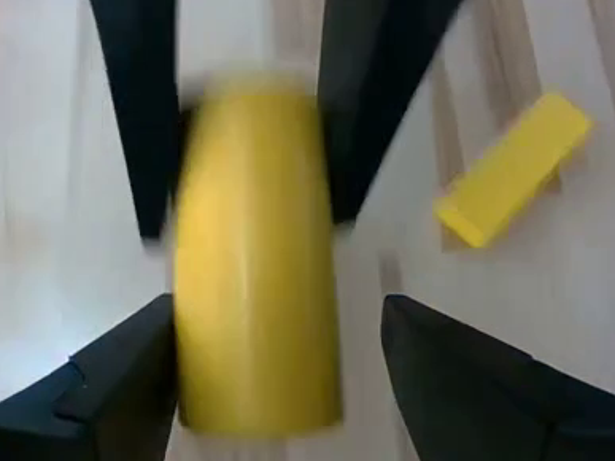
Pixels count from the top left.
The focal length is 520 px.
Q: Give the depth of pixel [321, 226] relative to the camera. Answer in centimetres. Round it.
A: Roughly 9 cm from the viewpoint.
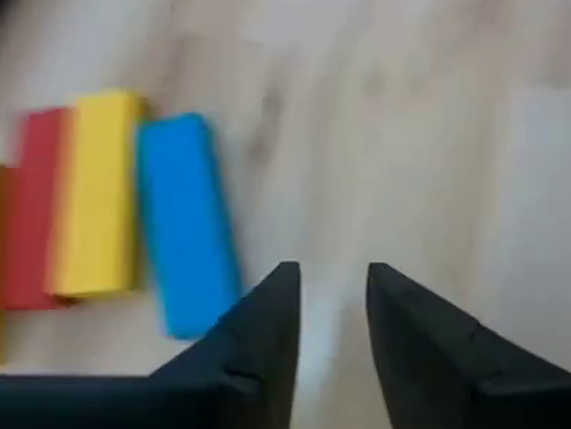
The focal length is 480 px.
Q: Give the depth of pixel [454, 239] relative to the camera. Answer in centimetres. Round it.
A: Roughly 15 cm from the viewpoint.
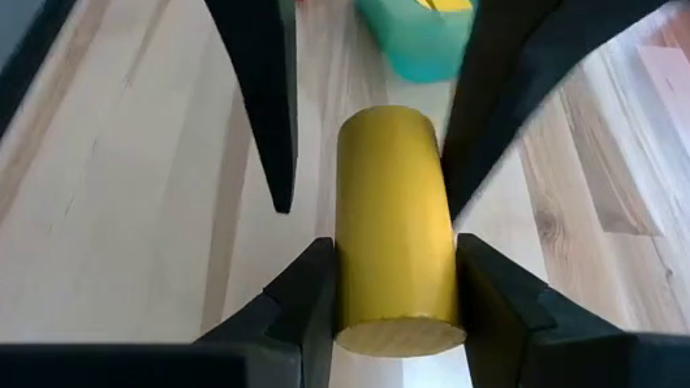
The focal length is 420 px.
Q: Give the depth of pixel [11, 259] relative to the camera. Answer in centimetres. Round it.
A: Roughly 21 cm from the viewpoint.
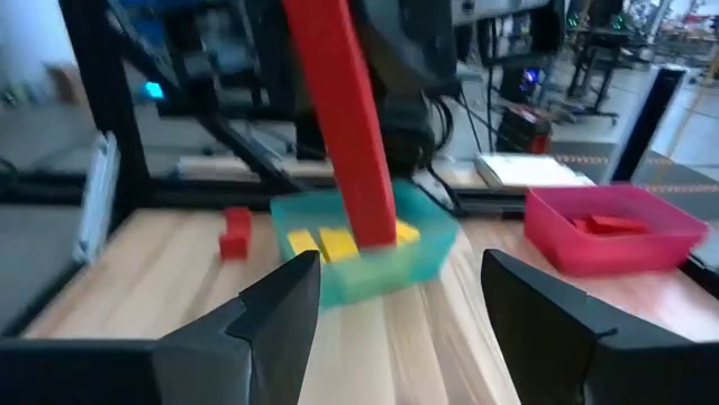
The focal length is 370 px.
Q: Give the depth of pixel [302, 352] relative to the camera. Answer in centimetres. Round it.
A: Roughly 9 cm from the viewpoint.
